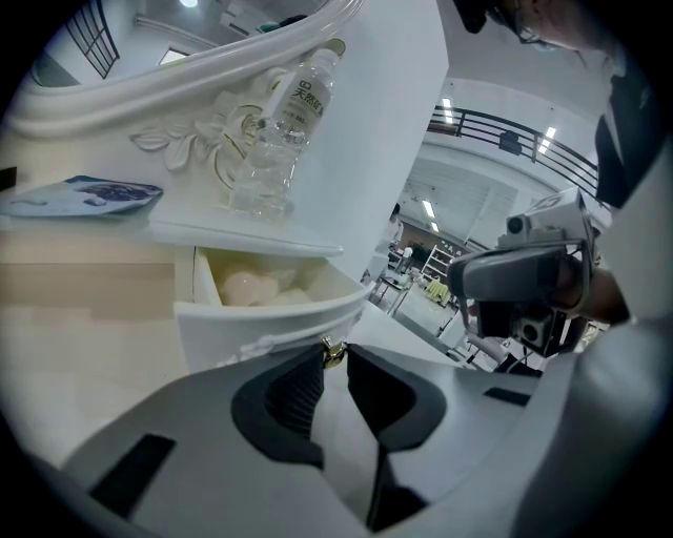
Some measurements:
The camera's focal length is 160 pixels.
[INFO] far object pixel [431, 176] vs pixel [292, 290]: pixel [431, 176]
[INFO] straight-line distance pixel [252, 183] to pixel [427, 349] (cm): 35.0
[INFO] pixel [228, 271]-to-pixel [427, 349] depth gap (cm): 12.0
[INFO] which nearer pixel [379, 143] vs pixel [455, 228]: pixel [379, 143]
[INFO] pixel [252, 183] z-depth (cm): 14.3
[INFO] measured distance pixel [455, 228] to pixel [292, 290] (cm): 467.0
